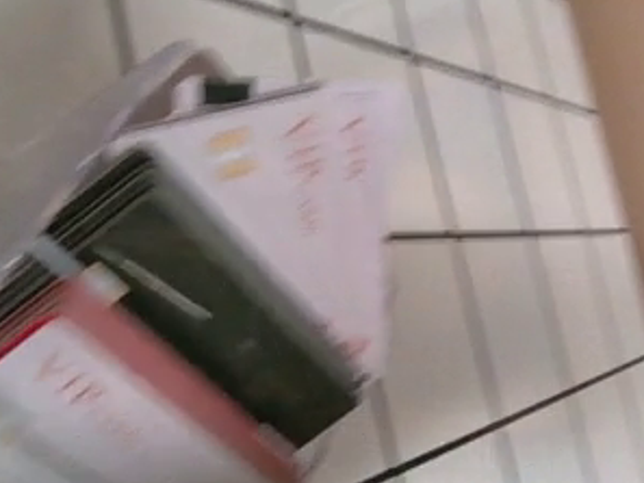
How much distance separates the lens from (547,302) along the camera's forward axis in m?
0.523

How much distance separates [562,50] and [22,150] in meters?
0.522

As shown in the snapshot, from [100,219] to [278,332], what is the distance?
53mm

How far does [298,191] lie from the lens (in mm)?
217

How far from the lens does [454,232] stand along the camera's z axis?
0.450 meters

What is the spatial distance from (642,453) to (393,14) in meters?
0.354

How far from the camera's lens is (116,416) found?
0.199m

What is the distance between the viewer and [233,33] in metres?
0.347

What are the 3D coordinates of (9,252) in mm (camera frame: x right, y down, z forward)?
(-67, 2, 192)

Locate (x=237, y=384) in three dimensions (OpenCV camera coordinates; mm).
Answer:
(-21, 37, 222)

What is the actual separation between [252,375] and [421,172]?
237 mm

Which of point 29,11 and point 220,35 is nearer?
point 29,11

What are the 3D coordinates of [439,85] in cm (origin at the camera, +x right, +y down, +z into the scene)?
(6.6, -8.8, 48.1)

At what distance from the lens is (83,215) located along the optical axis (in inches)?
7.91

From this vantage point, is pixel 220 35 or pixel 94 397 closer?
pixel 94 397

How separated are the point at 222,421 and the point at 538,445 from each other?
0.978ft

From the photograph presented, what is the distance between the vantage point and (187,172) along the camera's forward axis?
0.677 feet

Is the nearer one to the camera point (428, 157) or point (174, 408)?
point (174, 408)

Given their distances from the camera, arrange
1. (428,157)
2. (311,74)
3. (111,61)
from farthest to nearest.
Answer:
(428,157)
(311,74)
(111,61)

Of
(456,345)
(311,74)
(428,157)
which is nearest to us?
(311,74)

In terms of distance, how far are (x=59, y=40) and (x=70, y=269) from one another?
0.360ft

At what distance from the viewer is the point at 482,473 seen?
0.408 m

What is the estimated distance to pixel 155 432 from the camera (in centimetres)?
20.4
